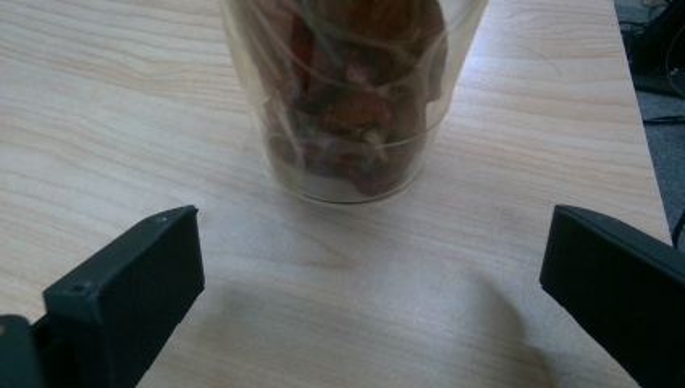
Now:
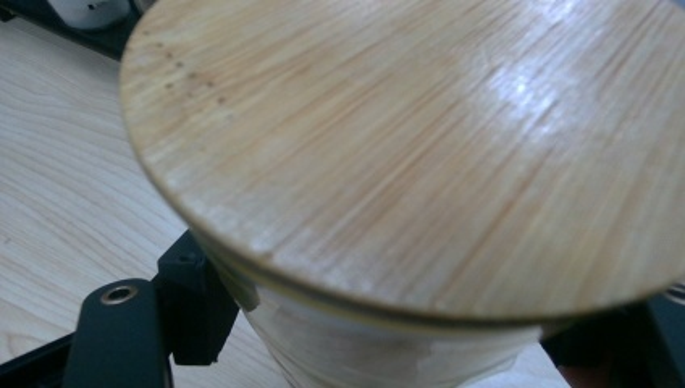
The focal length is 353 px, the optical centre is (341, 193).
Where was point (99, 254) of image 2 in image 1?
out of view
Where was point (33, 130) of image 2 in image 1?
out of view
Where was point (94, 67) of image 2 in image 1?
out of view
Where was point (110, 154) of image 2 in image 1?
out of view
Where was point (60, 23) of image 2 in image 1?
out of view
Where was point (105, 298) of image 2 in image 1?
out of view
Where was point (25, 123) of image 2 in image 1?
out of view
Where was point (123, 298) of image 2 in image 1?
on the gripper
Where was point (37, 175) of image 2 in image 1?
out of view
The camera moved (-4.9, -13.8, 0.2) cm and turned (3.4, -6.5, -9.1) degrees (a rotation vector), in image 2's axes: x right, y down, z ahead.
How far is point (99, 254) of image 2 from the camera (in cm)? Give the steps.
In image 1: out of view, so can't triangulate
Depth: about 19.5 cm
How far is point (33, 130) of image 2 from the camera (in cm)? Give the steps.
In image 1: out of view, so can't triangulate
Depth: about 24.8 cm
